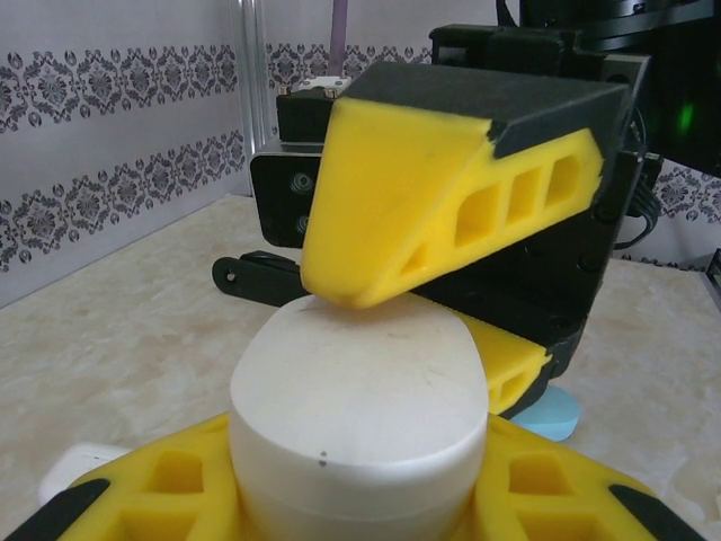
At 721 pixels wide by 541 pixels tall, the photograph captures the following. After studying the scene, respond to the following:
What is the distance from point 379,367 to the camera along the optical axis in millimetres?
66

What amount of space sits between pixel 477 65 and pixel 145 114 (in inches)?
22.57

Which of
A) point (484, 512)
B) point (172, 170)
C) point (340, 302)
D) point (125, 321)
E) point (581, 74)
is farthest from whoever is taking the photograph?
point (172, 170)

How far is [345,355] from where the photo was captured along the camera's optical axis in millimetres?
68

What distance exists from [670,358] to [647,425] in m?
0.103

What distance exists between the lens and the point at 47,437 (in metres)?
0.318

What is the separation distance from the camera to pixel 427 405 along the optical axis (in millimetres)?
61

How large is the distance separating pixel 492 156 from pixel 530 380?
0.078m

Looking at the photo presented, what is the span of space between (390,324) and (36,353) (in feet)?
1.441

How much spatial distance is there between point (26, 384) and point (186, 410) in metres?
0.144

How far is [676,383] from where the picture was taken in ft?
1.220

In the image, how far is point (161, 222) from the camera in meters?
0.649

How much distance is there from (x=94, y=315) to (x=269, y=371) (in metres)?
0.464

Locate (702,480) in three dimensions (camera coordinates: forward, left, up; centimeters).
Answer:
(29.1, -23.2, -13.7)

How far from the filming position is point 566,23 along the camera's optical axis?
0.156 meters

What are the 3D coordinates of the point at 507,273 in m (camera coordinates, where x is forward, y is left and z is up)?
(0.148, -0.051, 0.000)

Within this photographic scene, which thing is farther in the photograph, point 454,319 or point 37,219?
point 37,219

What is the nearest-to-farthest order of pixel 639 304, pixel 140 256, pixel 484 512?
pixel 484 512 < pixel 639 304 < pixel 140 256

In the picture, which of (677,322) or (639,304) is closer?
(677,322)

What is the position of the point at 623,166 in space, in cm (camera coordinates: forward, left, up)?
(11.1, -6.8, 2.7)

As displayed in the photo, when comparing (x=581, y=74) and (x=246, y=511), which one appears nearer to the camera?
(x=246, y=511)

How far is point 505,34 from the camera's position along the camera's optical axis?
119mm

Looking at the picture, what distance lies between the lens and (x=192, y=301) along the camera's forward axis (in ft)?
1.569
